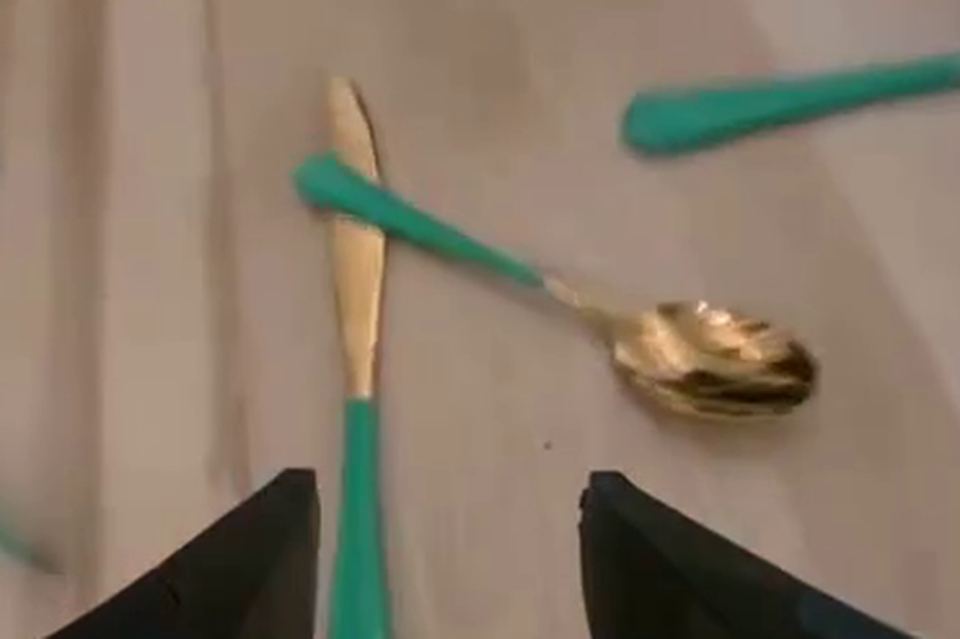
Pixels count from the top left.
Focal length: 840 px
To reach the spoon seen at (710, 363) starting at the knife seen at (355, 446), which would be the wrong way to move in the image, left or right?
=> Left.
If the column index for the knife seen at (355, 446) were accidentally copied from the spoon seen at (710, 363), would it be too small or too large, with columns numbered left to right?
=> Too large.
